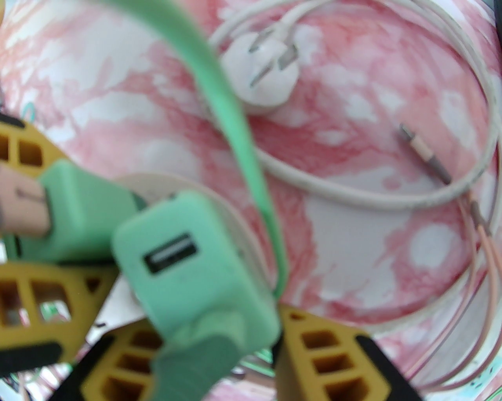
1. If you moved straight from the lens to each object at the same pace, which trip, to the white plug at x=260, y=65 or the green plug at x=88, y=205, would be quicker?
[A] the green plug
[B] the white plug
A
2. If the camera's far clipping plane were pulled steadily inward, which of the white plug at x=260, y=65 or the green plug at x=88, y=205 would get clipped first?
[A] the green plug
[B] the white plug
B
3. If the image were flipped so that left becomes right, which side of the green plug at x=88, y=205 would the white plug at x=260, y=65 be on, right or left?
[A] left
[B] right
A
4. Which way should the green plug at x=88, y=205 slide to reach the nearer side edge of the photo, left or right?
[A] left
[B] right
A
